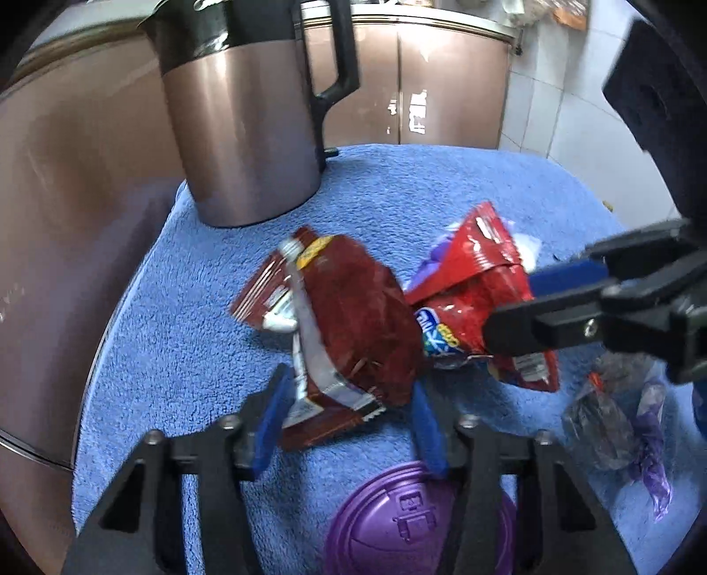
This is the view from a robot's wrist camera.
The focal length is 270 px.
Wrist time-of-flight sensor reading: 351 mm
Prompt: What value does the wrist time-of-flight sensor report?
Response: 351 mm

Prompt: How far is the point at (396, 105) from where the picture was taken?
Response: 0.835 m

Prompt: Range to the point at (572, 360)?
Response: 0.130 m

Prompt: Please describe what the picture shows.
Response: Black gripper fingers with blue pads surround a crumpled dark red wrapper on a blue cloth, with a red packet, a purple round lid, a metallic jug and another black gripper nearby.

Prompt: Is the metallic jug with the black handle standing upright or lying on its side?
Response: The jug is standing upright.

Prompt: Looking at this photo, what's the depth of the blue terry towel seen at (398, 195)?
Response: 0.247 m

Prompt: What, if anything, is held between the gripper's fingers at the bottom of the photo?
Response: A crumpled dark red and brown wrapper is between the gripper's fingers.

